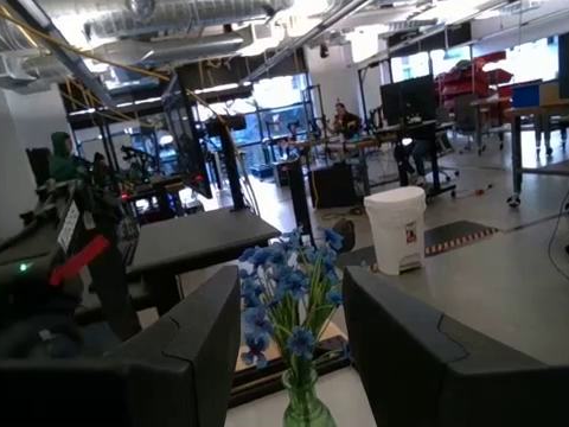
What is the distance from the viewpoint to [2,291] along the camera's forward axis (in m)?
0.255

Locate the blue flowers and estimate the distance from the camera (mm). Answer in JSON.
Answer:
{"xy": [285, 285], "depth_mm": 408}

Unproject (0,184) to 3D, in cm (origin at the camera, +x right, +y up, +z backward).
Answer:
(-409.0, 41.9, -523.9)

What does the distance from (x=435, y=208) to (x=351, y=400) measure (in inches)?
165.20

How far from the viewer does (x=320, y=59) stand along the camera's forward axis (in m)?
5.608

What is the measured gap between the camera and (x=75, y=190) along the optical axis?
43.9 centimetres

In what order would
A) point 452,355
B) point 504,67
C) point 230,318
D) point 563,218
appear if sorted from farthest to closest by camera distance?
point 504,67 → point 563,218 → point 230,318 → point 452,355

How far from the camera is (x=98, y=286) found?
52.9cm

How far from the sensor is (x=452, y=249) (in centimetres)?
329.7

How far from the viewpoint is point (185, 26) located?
4278mm

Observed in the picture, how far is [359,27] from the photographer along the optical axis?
5.499 metres

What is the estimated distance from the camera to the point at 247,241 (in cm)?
115.4

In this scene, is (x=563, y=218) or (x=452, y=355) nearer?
(x=452, y=355)

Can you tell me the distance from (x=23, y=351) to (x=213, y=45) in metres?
5.671

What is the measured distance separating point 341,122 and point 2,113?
4.772 m

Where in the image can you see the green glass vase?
(305, 403)

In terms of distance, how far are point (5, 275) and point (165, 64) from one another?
5.939 m

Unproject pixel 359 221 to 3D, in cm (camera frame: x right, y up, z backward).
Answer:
(83.7, -8.7, -440.3)

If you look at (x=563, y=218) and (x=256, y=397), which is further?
(x=563, y=218)
